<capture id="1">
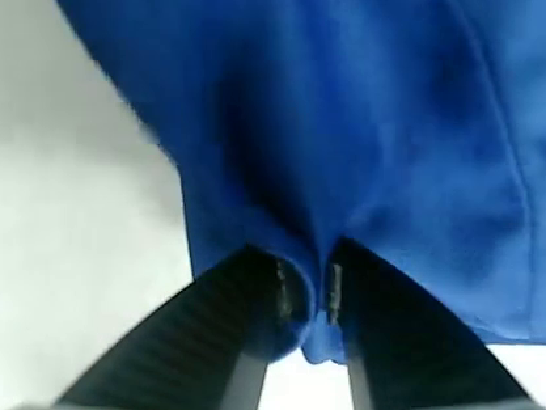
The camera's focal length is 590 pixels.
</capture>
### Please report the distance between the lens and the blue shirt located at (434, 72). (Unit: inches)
4.4 inches.

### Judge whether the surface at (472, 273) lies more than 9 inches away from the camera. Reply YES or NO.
NO.

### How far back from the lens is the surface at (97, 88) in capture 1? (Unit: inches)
5.0 inches.

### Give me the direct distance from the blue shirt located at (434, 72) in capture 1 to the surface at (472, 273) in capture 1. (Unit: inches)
2.0 inches.

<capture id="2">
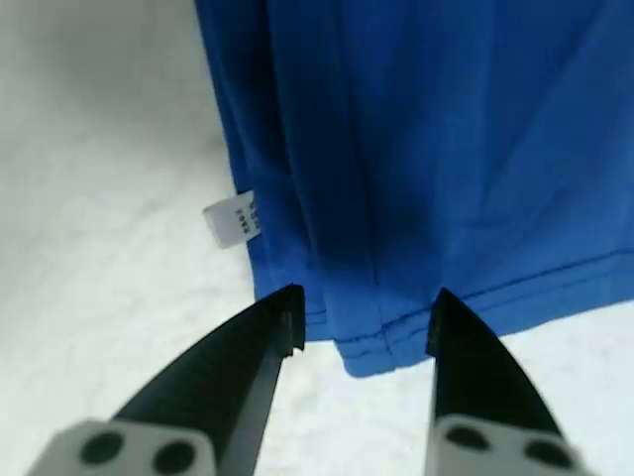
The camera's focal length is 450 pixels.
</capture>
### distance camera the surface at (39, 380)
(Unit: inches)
7.1 inches.

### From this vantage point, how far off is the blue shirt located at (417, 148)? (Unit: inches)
5.4 inches.

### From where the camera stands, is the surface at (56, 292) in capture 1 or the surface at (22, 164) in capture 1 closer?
The surface at (22, 164) in capture 1.

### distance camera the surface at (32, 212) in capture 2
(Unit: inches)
5.9 inches.

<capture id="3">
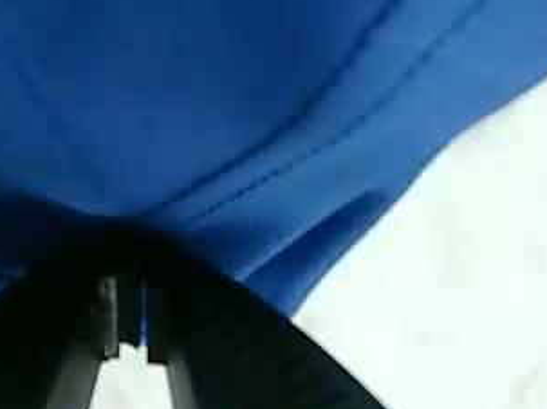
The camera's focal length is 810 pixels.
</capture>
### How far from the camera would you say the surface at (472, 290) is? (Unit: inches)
5.1 inches.

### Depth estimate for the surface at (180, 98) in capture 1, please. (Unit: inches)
4.9 inches.

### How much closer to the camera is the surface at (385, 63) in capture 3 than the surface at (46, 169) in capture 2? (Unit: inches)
1.4 inches.

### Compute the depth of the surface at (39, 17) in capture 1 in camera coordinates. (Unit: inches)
4.8 inches.

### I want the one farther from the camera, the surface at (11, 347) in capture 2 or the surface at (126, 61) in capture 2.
The surface at (11, 347) in capture 2.

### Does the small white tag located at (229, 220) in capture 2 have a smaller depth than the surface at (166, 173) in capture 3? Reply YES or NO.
NO.

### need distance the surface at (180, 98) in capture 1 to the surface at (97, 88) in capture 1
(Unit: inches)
0.7 inches.

